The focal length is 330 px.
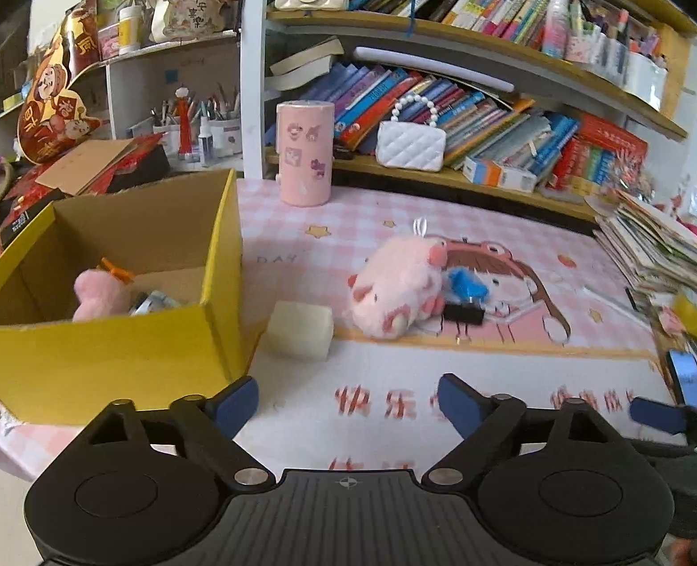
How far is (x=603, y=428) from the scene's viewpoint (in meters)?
0.067

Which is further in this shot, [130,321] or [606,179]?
[606,179]

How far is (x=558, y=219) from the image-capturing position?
0.593 metres

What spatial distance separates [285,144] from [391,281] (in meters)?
0.299

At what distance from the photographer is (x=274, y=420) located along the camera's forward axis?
227 millimetres

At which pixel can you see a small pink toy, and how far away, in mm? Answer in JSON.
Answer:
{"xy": [99, 295], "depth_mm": 245}

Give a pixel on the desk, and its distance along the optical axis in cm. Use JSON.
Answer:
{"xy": [304, 241], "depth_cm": 42.9}

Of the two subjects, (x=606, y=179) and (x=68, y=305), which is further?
(x=606, y=179)

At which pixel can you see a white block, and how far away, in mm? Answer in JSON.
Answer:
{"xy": [300, 324], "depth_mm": 270}

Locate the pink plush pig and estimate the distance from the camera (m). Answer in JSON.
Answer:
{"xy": [393, 290], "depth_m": 0.277}

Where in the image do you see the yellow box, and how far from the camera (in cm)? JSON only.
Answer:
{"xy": [126, 348], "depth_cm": 15.1}

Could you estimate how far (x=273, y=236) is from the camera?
434 mm

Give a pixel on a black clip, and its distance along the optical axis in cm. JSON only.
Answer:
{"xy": [463, 313], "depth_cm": 32.1}

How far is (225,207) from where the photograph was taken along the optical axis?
0.245 m

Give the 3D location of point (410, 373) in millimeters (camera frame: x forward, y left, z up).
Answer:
(272, -53, -77)

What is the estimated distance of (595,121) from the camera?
520 mm

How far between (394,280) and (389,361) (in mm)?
70

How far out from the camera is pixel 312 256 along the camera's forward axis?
1.321 feet

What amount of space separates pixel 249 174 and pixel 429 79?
393mm

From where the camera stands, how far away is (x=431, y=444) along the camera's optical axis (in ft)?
0.717

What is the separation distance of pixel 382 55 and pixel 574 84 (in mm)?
418

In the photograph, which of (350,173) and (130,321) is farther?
(350,173)

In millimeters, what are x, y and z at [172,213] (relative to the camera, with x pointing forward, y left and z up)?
(316, 189, 76)
